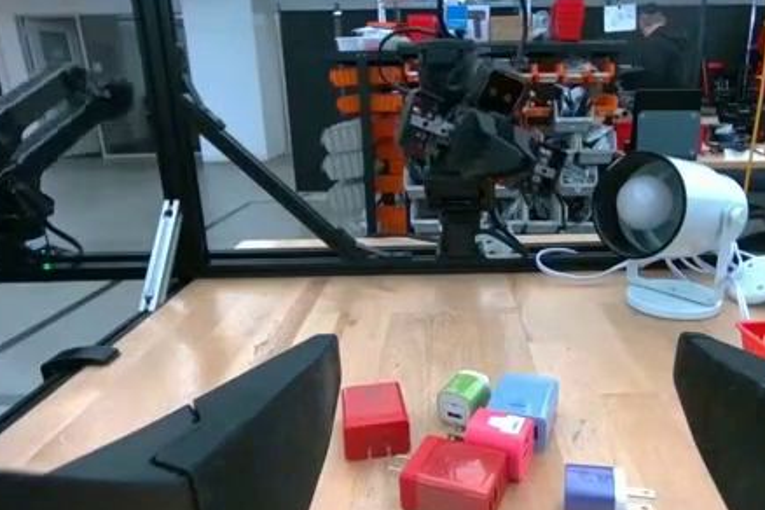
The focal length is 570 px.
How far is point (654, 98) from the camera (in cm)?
211.4
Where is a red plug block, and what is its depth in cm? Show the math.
Location: (372, 407)
Edge pixels: (373, 385), (378, 457)
Apparent size = √((378 - 373)² + (457 - 385)²) = 72 px
True size ≈ 5.3 cm
Depth = focal length × true size / apparent size = 570 × 5.3 / 72 = 42.0 cm
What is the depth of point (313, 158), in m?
4.211
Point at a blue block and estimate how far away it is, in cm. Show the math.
Location: (524, 395)
Edge pixels: (490, 401), (555, 417)
Apparent size = √((555 - 490)² + (417 - 401)²) = 67 px
True size ≈ 4.6 cm
Depth = focal length × true size / apparent size = 570 × 4.6 / 67 = 39.1 cm
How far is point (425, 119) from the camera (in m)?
0.532
